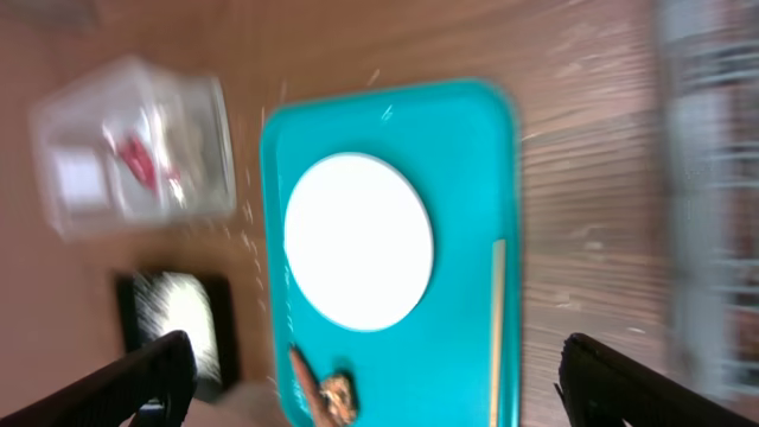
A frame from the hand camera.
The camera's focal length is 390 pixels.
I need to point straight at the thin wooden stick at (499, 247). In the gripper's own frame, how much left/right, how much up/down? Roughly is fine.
You'd move 11 cm right and 10 cm down.
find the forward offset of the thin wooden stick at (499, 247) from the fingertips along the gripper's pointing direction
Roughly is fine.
Still 23 cm.
